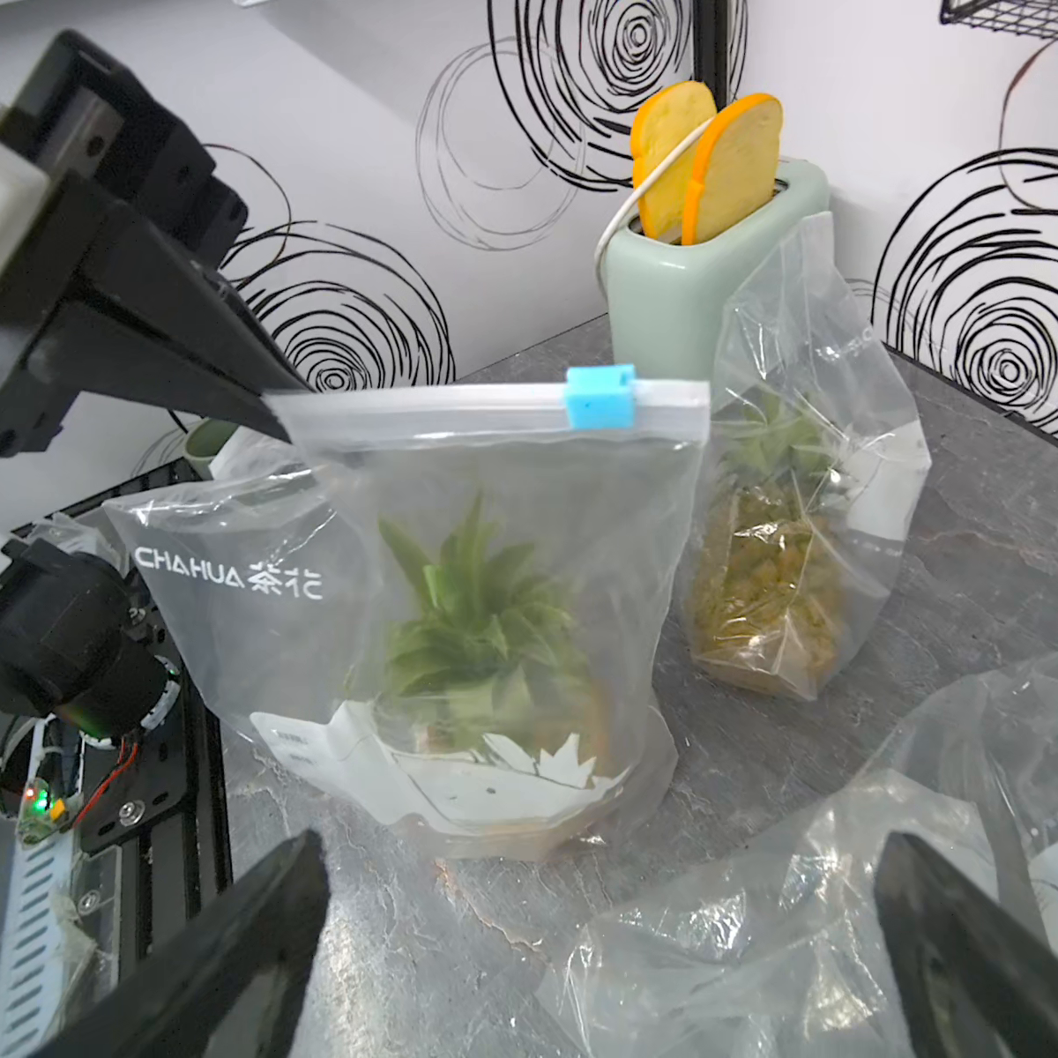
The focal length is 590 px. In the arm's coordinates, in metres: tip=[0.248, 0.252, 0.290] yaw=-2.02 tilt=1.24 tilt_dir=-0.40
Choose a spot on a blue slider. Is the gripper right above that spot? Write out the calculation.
Blue slider: at (600, 397)
Where the gripper would land: (683, 1050)
Gap right in the image ≈ 0.001 m
Gap up in the image ≈ 0.089 m
Image right, in the arm's axes = (cos(yaw), sin(yaw)) = (cos(-2.02), sin(-2.02)) = (-0.434, -0.901)
Image up, in the arm's axes = (-sin(yaw), cos(yaw)) = (0.901, -0.434)
Move = gap right · image right + gap up · image up = 0.001 · (-0.434, -0.901) + 0.089 · (0.901, -0.434) = (0.080, -0.040) m
Goal = tip + move = (0.248, 0.252) + (0.080, -0.040) = (0.328, 0.212) m
Length of the move = √(0.080² + (-0.040)²) = 0.089 m
Lined up (within 0.02 m)? 0.089 ≥ 0.02, so no
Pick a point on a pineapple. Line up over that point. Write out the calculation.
Pineapple: at (487, 641)
Where the gripper would land: (683, 1050)
Gap right in the image ≈ -0.053 m
Gap up in the image ≈ 0.089 m
Image right, in the arm's axes = (cos(yaw), sin(yaw)) = (cos(-2.02), sin(-2.02)) = (-0.434, -0.901)
Image up, in the arm's axes = (-sin(yaw), cos(yaw)) = (0.901, -0.434)
Move = gap right · image right + gap up · image up = -0.053 · (-0.434, -0.901) + 0.089 · (0.901, -0.434) = (0.103, 0.009) m
Goal = tip + move = (0.248, 0.252) + (0.103, 0.009) = (0.351, 0.261) m
Length of the move = √(0.103² + 0.009²) = 0.103 m
Lined up already (within 0.02 m)? 0.103 ≥ 0.02, so no
